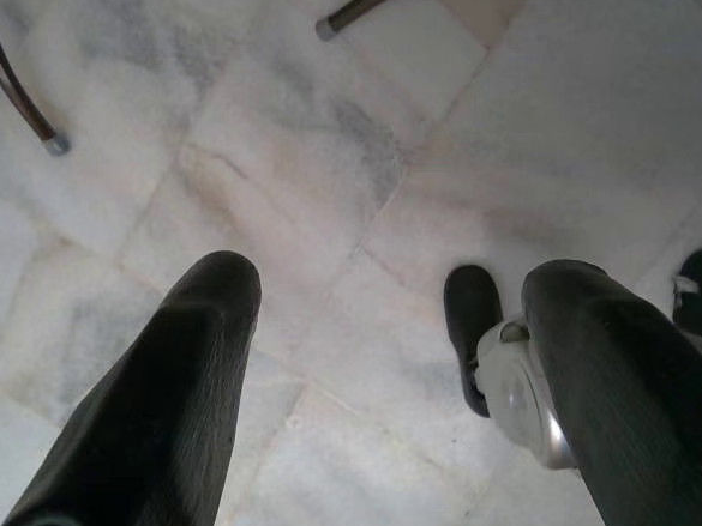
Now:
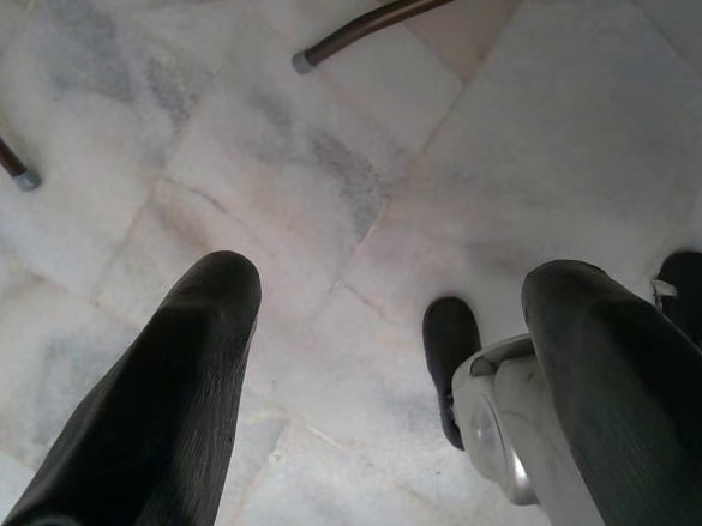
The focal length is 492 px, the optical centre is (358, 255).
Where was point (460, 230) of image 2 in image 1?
[480, 198]
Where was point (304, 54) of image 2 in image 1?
[327, 20]
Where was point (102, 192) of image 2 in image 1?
[128, 157]
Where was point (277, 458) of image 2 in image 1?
[294, 422]
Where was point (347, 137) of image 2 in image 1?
[369, 104]
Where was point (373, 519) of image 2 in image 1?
[388, 485]
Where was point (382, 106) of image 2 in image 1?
[404, 73]
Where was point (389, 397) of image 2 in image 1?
[406, 364]
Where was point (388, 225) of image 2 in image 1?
[408, 193]
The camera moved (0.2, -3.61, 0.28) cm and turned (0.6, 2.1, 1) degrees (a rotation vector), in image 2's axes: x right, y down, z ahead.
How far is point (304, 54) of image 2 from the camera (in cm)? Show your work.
Match in image 1: (327, 20)
Lens distortion: small
Without the rotation = (327, 20) rotated by (-0.6, -2.1, -1) degrees = (305, 26)
Disparity in y = 26 - 54 = -28 px
Pixels from centre = 26 - 255 = -229 px
Depth = (focal length * move down - pixels from centre * move ahead) / disparity = (492 * (-3.61) - (-229) * 0.28) / (-28) = (-1776.12 - (-64.12)) / (-28) = -1712 / (-28) = 61.1 cm
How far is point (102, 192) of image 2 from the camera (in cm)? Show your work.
Match in image 1: (128, 157)
Lens distortion: small
Without the rotation = (128, 157) rotated by (-0.6, -2.1, -1) degrees = (104, 165)
Disparity in y = 165 - 192 = -27 px
Pixels from centre = 165 - 255 = -90 px
Depth = (focal length * move down - pixels from centre * move ahead) / disparity = (492 * (-3.61) - (-90) * 0.28) / (-27) = (-1776.12 - (-25.2)) / (-27) = -1750.92 / (-27) = 64.8 cm
